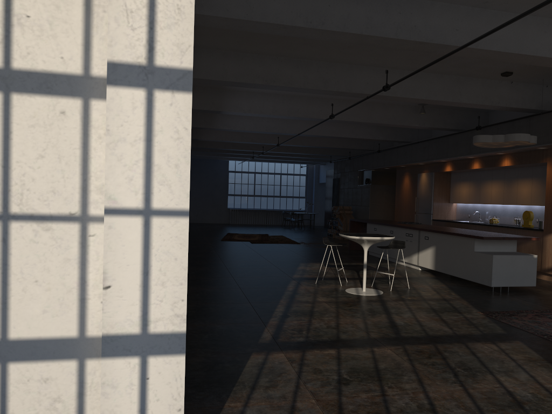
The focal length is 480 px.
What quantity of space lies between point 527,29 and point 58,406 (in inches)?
258

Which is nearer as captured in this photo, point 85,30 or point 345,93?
point 85,30

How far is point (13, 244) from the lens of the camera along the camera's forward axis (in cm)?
235

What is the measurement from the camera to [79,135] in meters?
2.40

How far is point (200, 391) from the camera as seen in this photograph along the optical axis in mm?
3669

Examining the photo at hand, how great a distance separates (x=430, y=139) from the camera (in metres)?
13.3

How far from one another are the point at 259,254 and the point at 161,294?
33.8ft

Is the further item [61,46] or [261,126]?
[261,126]

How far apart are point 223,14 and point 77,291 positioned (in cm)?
383

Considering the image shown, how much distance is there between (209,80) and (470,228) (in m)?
7.80

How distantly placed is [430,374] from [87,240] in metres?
3.12

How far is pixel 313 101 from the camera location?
37.7 ft

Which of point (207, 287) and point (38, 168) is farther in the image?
point (207, 287)

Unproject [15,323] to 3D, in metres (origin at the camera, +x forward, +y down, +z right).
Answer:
(2.37, 0.52, -1.39)

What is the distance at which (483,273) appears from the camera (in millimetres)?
8415

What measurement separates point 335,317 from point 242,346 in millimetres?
1696

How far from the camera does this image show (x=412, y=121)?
12.1 meters

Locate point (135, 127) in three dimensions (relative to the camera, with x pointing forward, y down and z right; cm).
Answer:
(234, -44, -79)

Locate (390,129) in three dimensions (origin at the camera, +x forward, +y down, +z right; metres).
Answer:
(15.09, -2.79, 2.96)

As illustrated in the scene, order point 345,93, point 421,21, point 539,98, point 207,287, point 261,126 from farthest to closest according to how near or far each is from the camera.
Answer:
point 261,126, point 539,98, point 345,93, point 207,287, point 421,21

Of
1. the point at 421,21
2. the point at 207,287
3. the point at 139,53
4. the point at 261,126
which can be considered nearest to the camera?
the point at 139,53

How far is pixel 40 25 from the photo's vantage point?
2.34 m

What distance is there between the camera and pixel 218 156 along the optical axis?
23254 mm
